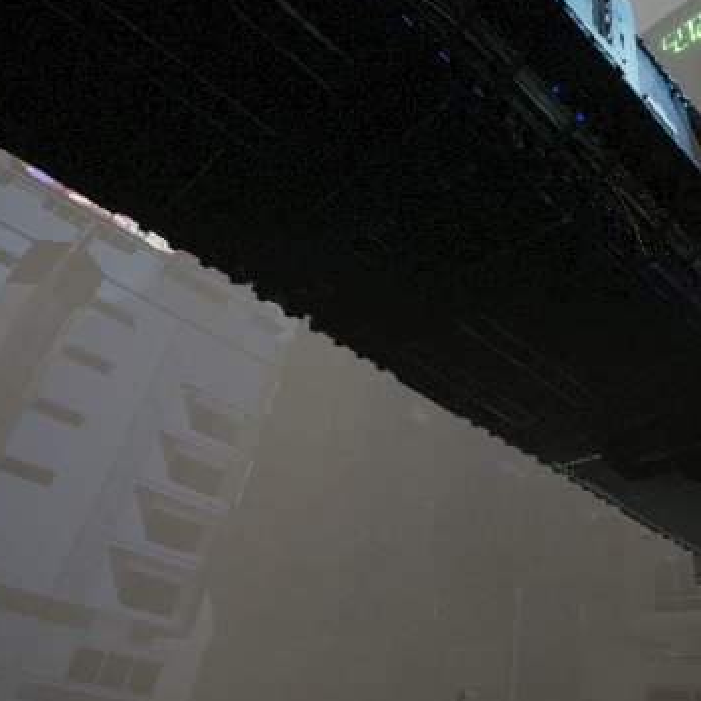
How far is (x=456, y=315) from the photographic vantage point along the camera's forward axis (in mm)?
8185

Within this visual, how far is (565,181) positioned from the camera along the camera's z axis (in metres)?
5.91

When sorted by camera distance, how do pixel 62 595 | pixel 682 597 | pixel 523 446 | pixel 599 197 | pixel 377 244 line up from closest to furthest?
pixel 599 197 → pixel 377 244 → pixel 523 446 → pixel 682 597 → pixel 62 595

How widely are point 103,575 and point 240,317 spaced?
31663 millimetres

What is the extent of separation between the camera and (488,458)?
48539 mm

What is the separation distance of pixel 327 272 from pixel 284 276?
619 millimetres

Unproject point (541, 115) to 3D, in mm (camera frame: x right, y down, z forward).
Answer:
(1861, -2283, 5773)

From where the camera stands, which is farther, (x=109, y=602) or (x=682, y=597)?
(x=109, y=602)

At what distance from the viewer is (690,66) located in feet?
181

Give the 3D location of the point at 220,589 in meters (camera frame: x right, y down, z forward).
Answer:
(-13.16, 25.32, 73.57)

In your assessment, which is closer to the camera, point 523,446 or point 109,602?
point 523,446

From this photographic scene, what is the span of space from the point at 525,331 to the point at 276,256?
11.0 ft

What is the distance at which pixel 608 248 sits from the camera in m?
6.61

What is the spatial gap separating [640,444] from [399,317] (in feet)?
13.6

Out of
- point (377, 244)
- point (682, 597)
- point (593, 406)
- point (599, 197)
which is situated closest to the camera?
point (599, 197)

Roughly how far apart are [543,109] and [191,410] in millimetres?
72702

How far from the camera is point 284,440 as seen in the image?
7990 centimetres

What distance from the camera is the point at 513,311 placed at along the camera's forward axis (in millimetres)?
7848

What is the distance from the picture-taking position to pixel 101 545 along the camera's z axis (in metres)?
65.7

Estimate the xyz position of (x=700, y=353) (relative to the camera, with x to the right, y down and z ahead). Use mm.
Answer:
(4567, 38, 7673)

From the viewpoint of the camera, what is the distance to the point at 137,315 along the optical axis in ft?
245

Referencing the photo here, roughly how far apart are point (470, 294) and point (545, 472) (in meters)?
43.3

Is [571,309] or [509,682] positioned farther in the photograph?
[509,682]
